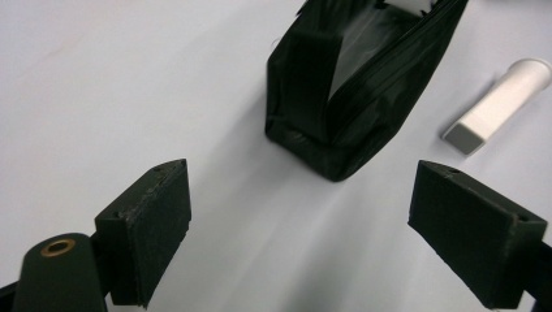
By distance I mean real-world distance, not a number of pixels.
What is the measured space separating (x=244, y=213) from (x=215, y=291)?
0.129 ft

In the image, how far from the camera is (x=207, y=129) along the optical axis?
0.177 metres

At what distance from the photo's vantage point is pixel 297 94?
4.96 inches

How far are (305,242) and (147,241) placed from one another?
91 millimetres

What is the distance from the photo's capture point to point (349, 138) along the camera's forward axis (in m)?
0.134

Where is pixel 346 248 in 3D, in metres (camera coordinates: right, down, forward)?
(0.037, 0.047, 0.142)

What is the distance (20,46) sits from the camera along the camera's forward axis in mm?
209

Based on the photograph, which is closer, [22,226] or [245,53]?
[22,226]

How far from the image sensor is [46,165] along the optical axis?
0.519 feet

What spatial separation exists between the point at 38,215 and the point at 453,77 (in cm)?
28.4

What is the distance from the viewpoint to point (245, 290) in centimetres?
13.0

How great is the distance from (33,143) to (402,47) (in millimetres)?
206

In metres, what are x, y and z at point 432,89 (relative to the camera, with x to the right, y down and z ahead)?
(0.117, -0.049, 0.207)

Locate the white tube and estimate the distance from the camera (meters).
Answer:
[497, 103], 0.172 meters

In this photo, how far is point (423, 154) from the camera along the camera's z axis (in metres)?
0.176

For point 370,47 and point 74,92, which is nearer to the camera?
point 74,92

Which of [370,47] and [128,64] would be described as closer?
[128,64]

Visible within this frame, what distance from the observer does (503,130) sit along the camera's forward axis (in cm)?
18.9
